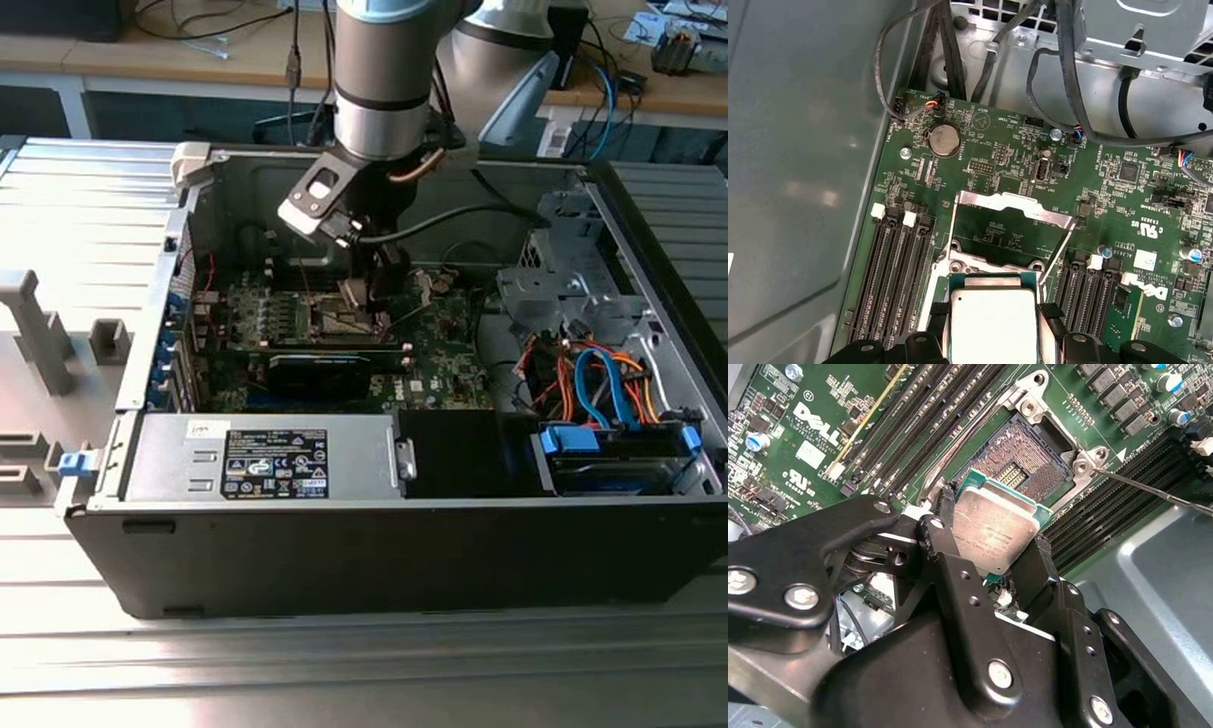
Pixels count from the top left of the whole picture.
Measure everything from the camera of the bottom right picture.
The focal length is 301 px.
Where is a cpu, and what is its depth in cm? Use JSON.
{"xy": [986, 520], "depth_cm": 14.2}
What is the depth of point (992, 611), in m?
0.079
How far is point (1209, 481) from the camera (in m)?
0.172
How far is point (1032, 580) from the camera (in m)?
0.134
